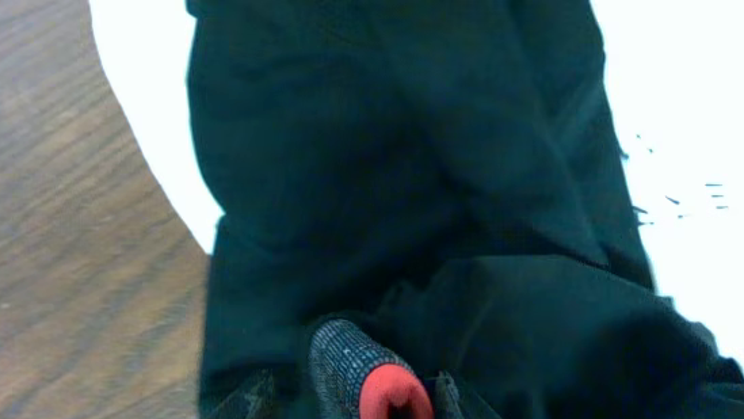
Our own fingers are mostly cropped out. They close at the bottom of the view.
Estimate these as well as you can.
What is the lateral distance, with direction, from the gripper tips to the black fabric at <405, 143>? A rough figure will do.
right 18 millimeters
Tell me whether the jaws would still fall short of the black fabric at <405, 143> once pushed 60 millimeters along their axis.
(A) Yes (B) No
(A) Yes
Going by the picture from the wrist, should the gripper shift up or shift down to point at the black fabric at <405, 143>?
(A) down (B) up
(B) up
